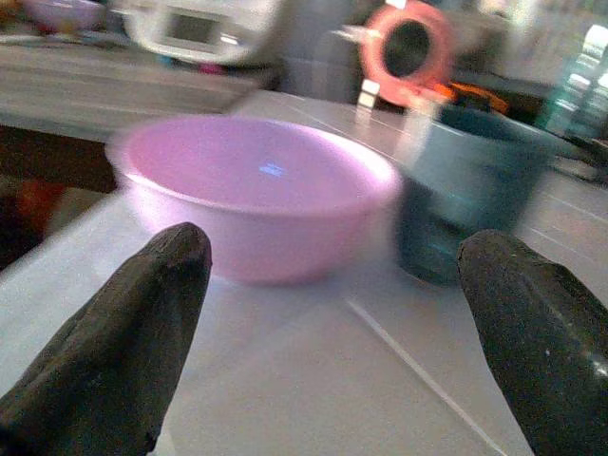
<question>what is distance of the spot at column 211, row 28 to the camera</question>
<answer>28.0 inches</answer>
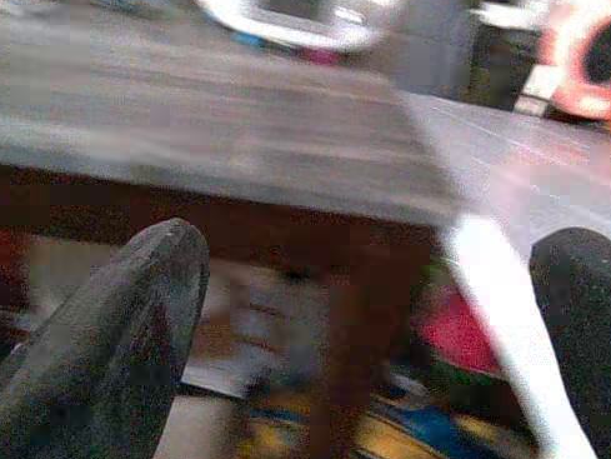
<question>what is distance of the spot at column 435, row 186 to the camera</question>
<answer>14.7 inches</answer>
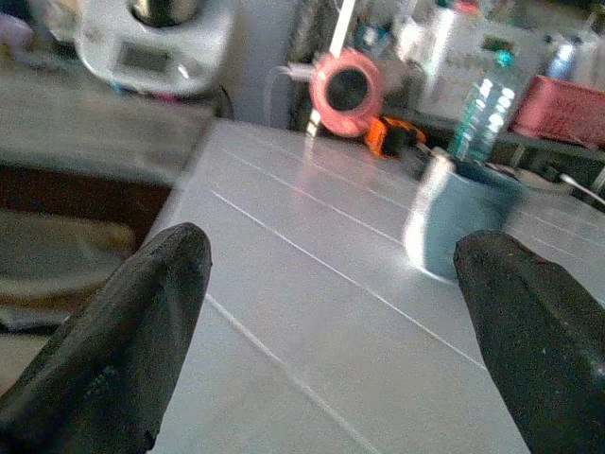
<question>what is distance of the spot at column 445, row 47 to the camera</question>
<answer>27.9 inches</answer>
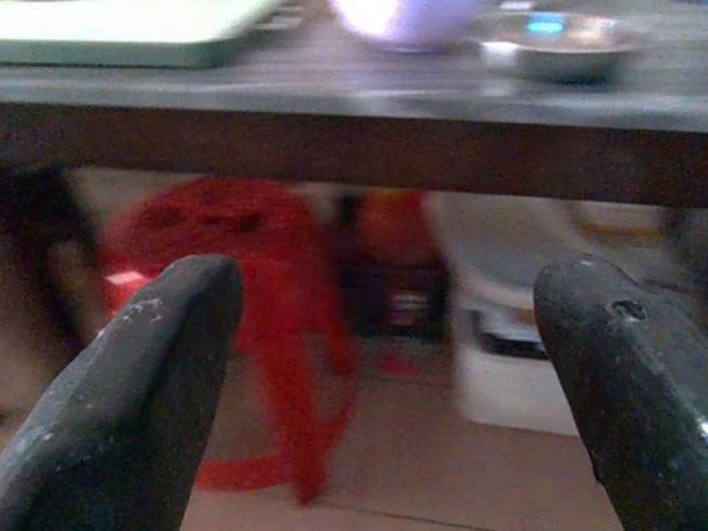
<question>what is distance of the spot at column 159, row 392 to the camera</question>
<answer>2.5 inches</answer>
